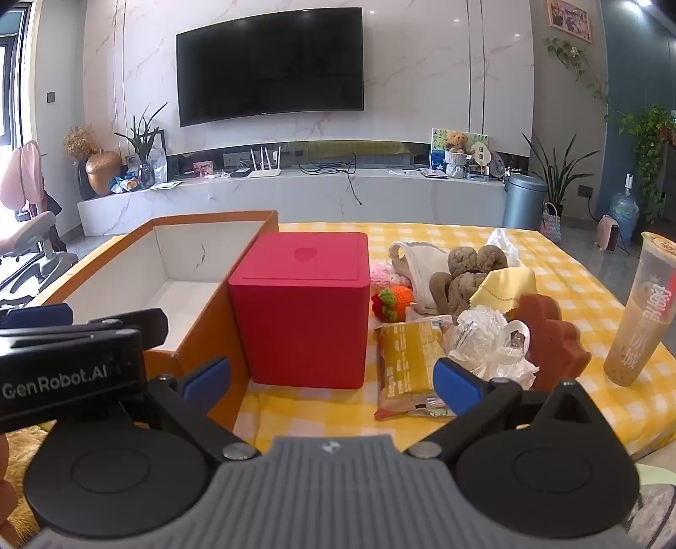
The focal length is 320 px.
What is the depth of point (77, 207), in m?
1.924
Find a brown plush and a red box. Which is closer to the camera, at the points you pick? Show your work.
Brown plush: pixel (462, 279), depth ≈ 35.7 cm
Red box: pixel (302, 308), depth ≈ 24.5 cm
Comparison: 24.5 < 35.7
Answer: red box
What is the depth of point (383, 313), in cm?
36.8
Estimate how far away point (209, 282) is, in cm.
46.1
